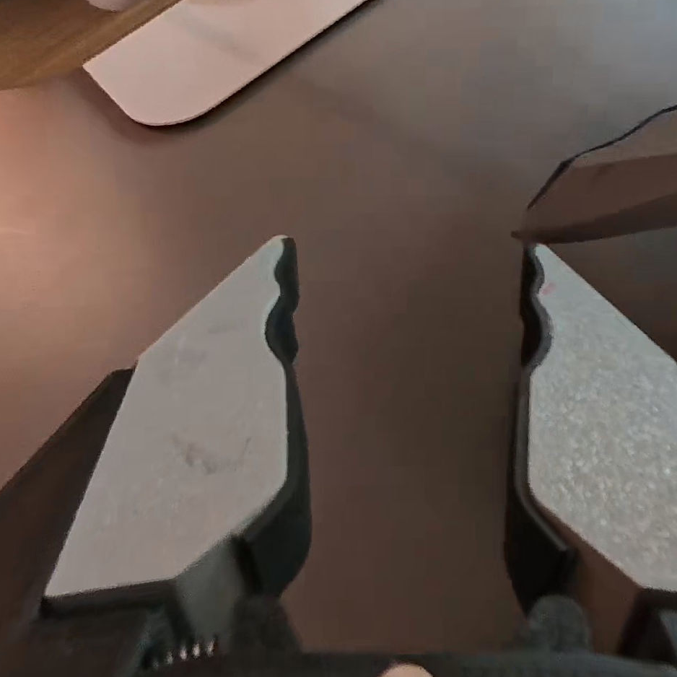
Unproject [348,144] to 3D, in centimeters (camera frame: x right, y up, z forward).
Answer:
(0.5, 7.8, 22.8)

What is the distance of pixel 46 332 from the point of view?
0.750ft

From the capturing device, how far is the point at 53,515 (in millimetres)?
76

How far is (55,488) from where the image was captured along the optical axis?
0.261 feet

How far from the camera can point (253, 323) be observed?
10.4 centimetres

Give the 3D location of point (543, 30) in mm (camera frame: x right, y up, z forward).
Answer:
(86, 130, 226)

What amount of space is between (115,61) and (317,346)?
190 mm

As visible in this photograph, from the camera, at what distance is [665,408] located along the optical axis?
80 mm

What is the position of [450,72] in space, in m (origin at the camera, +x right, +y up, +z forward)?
(0.047, 0.111, 0.230)

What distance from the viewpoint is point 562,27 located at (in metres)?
0.224

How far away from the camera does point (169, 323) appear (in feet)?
0.707

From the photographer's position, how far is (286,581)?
0.081 m

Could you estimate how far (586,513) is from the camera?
0.068m
